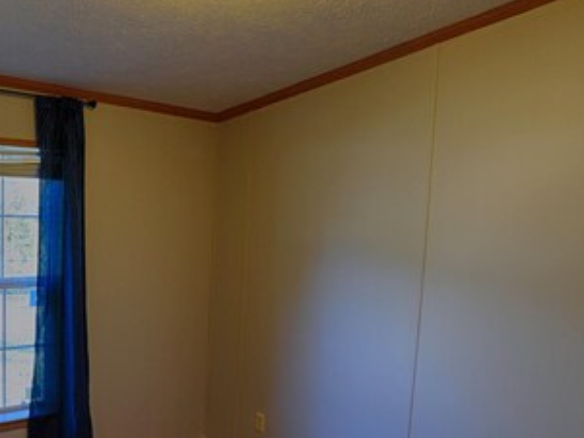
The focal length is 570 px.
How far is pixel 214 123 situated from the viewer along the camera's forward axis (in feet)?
12.2

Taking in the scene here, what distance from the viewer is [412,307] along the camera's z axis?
8.83 feet

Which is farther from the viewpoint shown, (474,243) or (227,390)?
(227,390)

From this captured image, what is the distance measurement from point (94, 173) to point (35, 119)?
0.42m

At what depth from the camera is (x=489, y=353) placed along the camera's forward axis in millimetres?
2452

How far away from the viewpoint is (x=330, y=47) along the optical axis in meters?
2.68

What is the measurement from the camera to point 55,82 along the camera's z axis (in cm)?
286

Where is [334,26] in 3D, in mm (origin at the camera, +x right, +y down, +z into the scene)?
(140, -745, 2445)

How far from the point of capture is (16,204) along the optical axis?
9.28ft

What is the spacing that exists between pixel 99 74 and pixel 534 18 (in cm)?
184

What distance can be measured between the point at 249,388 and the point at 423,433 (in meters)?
1.15

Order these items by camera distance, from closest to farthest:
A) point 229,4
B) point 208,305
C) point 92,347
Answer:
point 229,4 → point 92,347 → point 208,305

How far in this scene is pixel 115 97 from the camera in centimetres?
318

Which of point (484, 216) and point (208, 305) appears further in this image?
point (208, 305)

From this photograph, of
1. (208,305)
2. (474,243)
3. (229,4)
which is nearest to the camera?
(229,4)

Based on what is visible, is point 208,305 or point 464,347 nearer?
point 464,347

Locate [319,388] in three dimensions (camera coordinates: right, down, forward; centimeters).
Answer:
(13, 90, 302)

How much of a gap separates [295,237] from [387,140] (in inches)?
27.8

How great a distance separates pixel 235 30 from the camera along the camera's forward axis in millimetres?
2382

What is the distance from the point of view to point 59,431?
2824 millimetres

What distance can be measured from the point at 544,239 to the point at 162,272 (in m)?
2.03

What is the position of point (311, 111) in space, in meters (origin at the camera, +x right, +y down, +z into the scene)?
(0.07, -0.55, 3.18)

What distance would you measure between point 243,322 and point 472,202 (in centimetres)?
152
